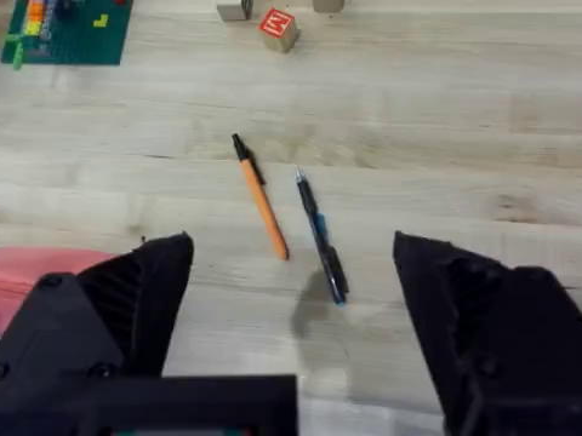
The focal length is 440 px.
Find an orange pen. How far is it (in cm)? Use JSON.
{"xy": [251, 171], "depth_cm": 46.1}
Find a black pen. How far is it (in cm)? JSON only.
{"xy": [329, 258], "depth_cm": 43.0}
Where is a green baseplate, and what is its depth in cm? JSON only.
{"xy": [84, 44], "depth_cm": 53.9}
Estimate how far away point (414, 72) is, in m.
0.469
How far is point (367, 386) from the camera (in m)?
0.405
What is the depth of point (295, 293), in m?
0.434
